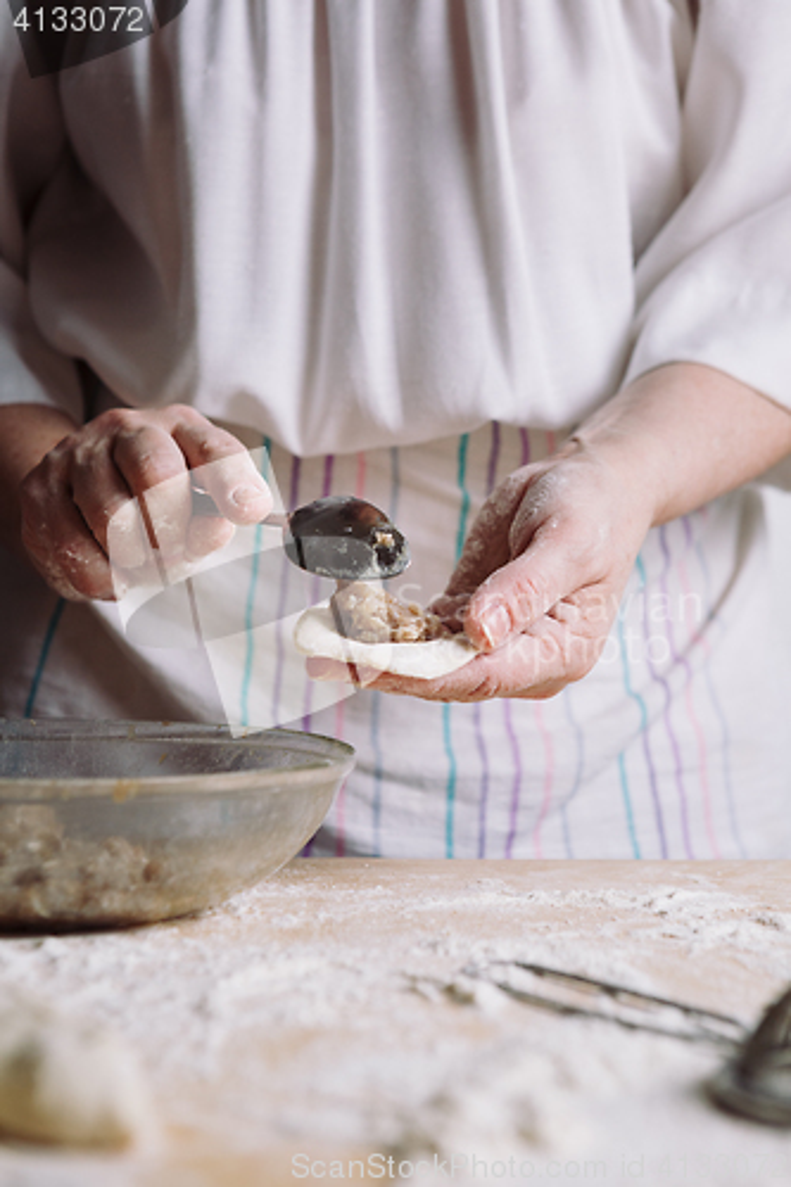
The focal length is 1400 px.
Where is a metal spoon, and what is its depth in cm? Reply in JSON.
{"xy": [333, 537], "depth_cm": 72.1}
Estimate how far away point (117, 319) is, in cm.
94.0
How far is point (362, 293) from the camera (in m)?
0.881
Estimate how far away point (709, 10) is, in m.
0.906
